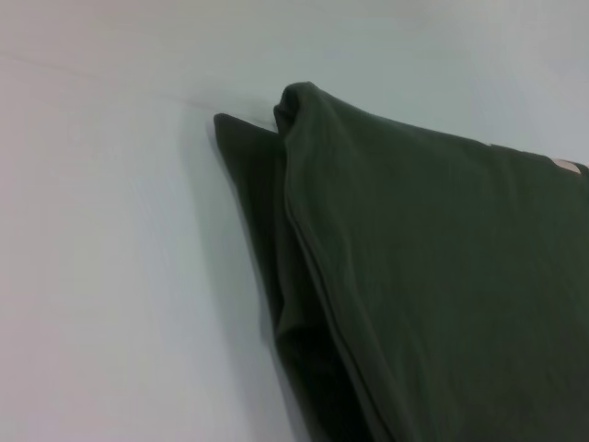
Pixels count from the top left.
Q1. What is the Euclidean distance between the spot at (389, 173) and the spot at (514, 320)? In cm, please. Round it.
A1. The spot at (514, 320) lies at a distance from the spot at (389, 173) of about 10 cm.

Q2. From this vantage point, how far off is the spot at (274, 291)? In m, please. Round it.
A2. The distance between the lens and the spot at (274, 291) is 0.24 m.

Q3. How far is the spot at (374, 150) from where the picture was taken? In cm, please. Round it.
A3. Measured from the camera, the spot at (374, 150) is 33 cm away.

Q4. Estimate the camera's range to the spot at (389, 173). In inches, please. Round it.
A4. The range from the camera to the spot at (389, 173) is 13 in.

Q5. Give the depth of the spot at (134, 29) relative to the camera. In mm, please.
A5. Along the camera's viewing axis, the spot at (134, 29) is 310 mm out.

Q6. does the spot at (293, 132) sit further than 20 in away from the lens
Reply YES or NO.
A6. NO

